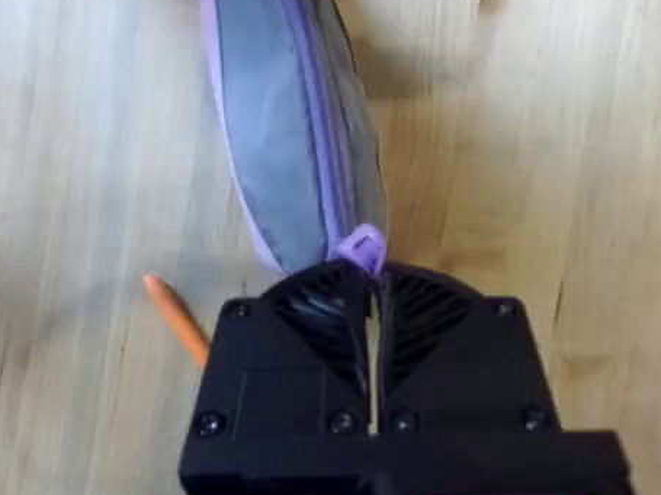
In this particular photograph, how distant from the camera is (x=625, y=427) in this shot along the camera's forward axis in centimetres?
36.6

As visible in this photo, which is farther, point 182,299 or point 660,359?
point 660,359

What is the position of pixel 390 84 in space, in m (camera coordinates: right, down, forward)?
(0.038, -0.103, 0.333)

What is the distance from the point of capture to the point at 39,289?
31.1 cm

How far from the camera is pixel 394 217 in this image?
33.7 centimetres

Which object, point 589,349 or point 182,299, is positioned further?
point 589,349

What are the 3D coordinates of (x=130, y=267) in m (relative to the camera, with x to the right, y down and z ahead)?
(-0.115, 0.012, 0.317)

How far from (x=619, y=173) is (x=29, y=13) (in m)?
0.379

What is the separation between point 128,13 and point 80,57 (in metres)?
0.037

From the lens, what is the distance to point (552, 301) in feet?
1.164

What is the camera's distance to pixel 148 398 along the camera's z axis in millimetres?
322

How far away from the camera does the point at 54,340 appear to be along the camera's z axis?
31.3cm

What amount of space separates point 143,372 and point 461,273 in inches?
8.07

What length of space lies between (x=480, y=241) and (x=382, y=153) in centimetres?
8.7

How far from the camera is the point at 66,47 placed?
307 mm

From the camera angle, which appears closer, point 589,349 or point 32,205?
point 32,205

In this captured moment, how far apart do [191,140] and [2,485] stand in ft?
0.730

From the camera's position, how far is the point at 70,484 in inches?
12.52

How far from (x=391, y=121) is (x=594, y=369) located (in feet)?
0.732

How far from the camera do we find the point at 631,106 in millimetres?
358

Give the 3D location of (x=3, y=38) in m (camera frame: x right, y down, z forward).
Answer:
(-0.178, -0.114, 0.303)
